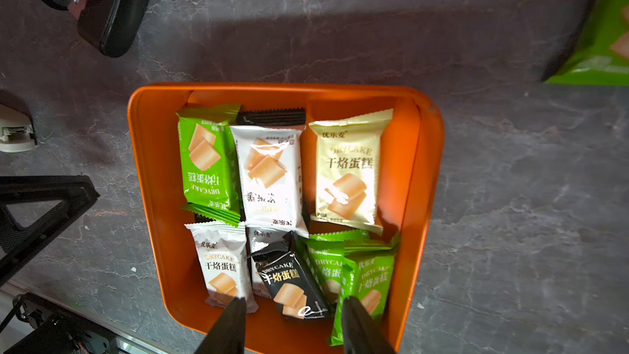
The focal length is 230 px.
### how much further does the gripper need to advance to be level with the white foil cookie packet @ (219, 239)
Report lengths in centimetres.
10 centimetres.

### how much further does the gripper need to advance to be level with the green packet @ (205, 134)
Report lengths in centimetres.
10 centimetres.

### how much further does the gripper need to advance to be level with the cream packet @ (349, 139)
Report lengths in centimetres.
9 centimetres.

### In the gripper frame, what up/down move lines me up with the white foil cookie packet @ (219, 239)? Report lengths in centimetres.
5 centimetres down.

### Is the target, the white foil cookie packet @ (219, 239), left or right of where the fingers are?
Left.

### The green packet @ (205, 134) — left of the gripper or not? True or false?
True.

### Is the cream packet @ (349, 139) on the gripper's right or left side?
Right.

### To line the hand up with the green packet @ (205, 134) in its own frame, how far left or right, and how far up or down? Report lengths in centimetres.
6 centimetres left, 4 centimetres up.

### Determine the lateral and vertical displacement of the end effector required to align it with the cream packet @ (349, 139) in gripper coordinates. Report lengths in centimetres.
4 centimetres right, 4 centimetres up.

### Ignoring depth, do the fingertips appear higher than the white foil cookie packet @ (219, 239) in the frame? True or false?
False.

